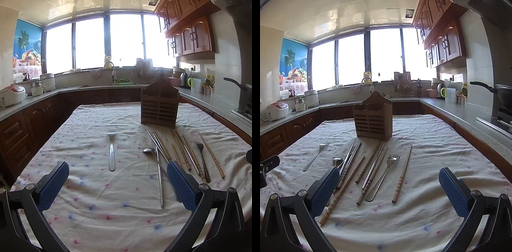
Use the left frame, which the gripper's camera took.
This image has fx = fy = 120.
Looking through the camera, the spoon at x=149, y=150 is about 12.0 inches away.
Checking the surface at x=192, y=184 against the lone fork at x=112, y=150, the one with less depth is the surface at x=192, y=184.
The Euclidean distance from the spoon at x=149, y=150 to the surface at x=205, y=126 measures 13.2 inches.
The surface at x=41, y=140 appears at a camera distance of 40.5 inches.
